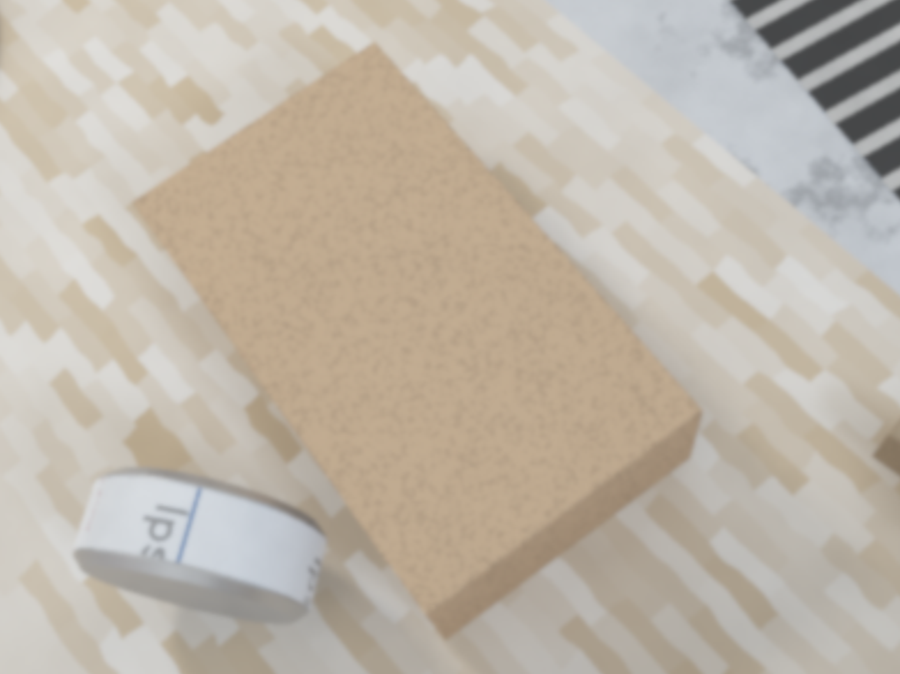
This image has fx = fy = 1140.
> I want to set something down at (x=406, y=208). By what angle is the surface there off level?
0 deg
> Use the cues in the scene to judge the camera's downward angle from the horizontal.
65 deg
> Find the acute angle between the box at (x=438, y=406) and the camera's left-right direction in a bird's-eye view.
54 deg
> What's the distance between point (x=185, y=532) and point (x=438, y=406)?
10 cm
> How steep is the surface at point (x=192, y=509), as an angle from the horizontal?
12 deg
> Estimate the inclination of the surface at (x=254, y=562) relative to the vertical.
44 deg
